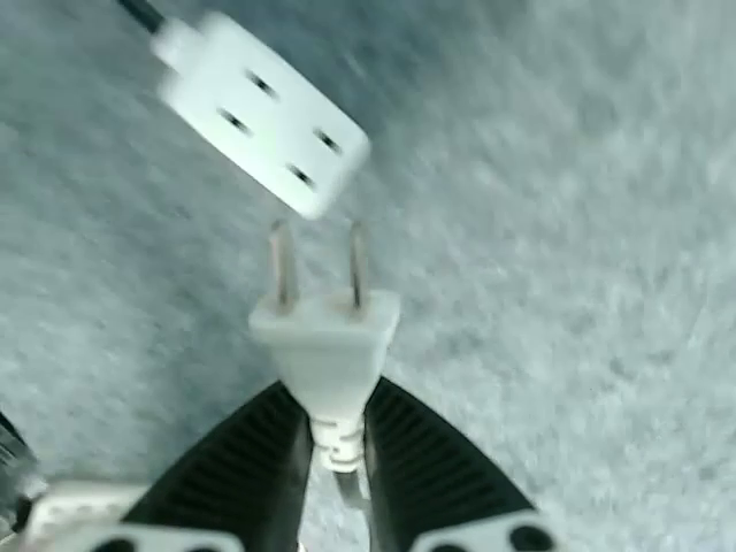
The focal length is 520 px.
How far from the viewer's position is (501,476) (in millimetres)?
89

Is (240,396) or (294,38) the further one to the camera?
(240,396)

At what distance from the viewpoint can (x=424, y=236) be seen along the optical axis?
0.17 meters

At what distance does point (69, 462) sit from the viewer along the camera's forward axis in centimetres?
20.0

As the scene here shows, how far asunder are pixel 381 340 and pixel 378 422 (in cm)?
1.8

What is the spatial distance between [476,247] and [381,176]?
1.60 inches

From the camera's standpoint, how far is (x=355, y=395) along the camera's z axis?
0.368ft

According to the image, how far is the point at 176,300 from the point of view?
7.08 inches

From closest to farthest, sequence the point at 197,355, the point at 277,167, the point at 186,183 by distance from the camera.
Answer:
1. the point at 277,167
2. the point at 186,183
3. the point at 197,355

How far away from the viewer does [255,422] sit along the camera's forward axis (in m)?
0.10

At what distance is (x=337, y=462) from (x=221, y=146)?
0.289 ft

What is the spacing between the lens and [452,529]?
79 millimetres

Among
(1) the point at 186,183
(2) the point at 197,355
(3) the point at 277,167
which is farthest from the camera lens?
(2) the point at 197,355

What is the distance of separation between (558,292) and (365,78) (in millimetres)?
98

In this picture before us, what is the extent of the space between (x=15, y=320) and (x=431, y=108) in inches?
6.21

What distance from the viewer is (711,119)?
16.3 centimetres

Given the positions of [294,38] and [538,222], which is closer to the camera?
[294,38]

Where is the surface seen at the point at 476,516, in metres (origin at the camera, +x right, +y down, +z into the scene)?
(0.015, 0.037, 0.081)

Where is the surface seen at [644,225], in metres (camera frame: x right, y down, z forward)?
(0.088, -0.017, 0.176)

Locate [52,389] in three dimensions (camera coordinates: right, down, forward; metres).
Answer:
(-0.120, 0.041, 0.189)

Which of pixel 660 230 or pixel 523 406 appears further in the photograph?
pixel 523 406

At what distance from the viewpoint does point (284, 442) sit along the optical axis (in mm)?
101

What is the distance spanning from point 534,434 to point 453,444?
0.12m
